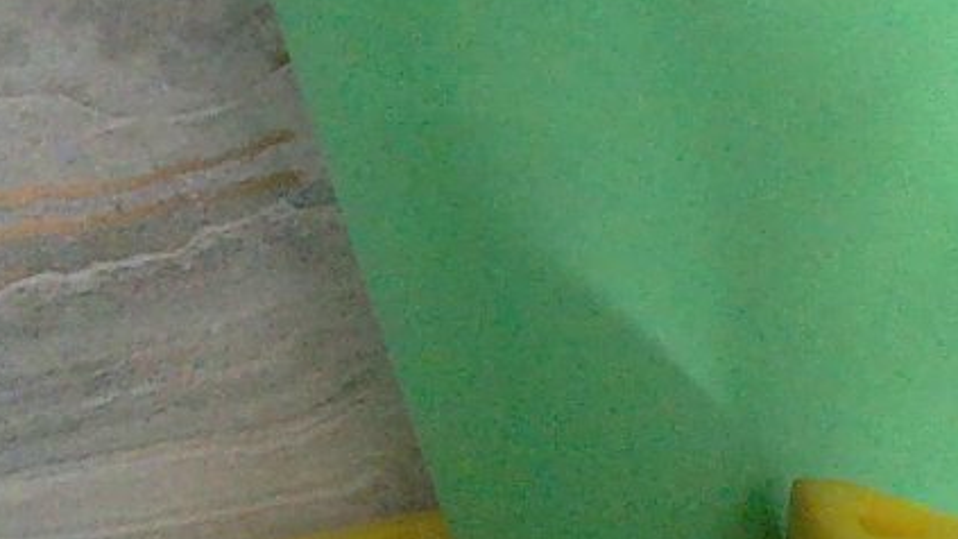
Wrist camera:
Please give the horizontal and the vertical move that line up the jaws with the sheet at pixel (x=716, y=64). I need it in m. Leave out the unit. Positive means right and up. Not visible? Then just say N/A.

(0.01, 0.05)

